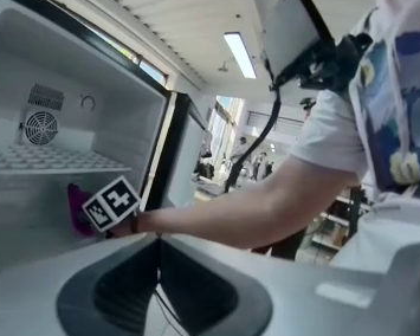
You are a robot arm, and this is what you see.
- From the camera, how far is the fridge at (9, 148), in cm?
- Depth: 18.1 centimetres.
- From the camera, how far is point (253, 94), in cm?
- Depth: 391.6 centimetres.
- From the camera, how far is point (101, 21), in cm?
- Depth: 170.5 centimetres.
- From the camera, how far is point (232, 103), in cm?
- Depth: 467.6 centimetres.
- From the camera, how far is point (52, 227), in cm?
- Depth: 32.4 centimetres.
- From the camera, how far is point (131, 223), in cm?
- Depth: 29.4 centimetres.
